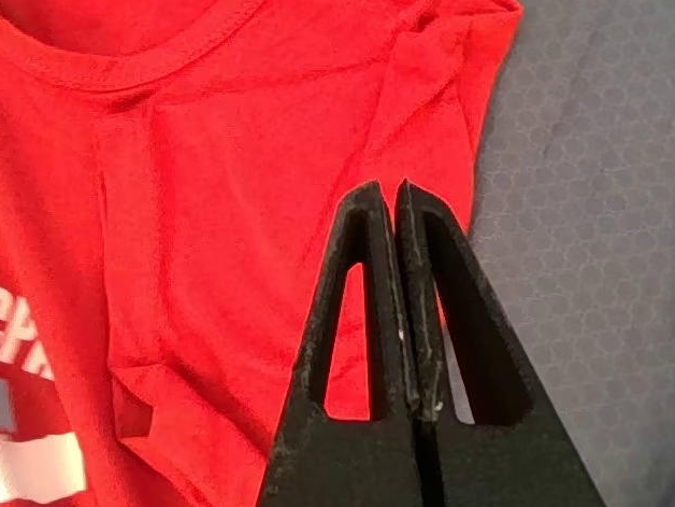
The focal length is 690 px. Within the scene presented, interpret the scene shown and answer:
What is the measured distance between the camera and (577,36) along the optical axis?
0.773ft

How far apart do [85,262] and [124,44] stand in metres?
0.087

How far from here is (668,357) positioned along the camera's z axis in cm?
22.6

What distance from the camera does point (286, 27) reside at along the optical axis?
0.249m

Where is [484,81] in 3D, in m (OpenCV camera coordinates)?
(0.051, -0.061, 0.236)

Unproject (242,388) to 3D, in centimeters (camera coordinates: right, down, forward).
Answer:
(-3.4, 4.7, 24.6)

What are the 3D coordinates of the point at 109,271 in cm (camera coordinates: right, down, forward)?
(-8.4, 0.6, 25.1)

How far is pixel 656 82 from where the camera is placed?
0.231 m

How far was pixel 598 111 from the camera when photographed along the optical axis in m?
0.235

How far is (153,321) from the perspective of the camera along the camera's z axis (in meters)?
0.248

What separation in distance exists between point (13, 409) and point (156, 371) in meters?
0.064

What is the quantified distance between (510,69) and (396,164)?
0.053 meters

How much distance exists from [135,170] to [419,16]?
0.117 m

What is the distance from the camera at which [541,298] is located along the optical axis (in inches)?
9.33

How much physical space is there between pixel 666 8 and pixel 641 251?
0.084m

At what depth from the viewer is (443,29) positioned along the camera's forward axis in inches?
9.14

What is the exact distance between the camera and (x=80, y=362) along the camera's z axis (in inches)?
9.58

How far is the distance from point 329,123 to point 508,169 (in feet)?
0.216
